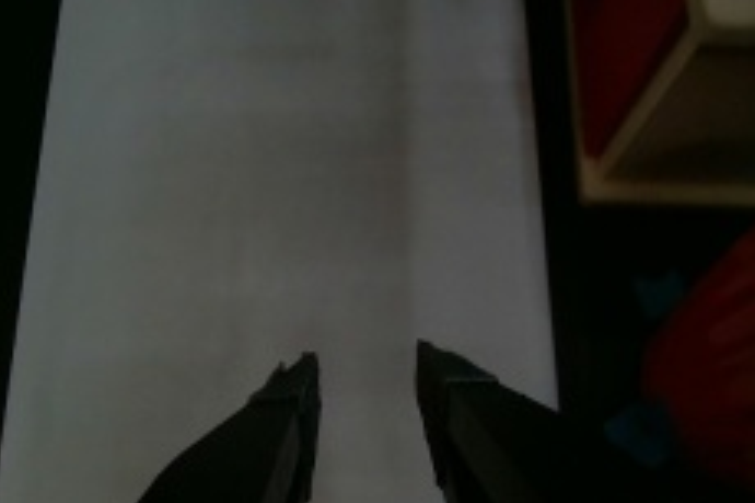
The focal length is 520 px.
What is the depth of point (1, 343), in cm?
26.4
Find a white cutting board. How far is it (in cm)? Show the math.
Location: (237, 179)
Edge pixels: (23, 288), (550, 359)
Span in the image = √((550 − 23)² + (359 − 288)²) = 532 px
Physical span ≈ 27.5 cm
Depth = focal length × physical span / span in the image = 520 × 27.5 / 532 = 26.9 cm
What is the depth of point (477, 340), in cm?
25.9
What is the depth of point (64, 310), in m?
0.267
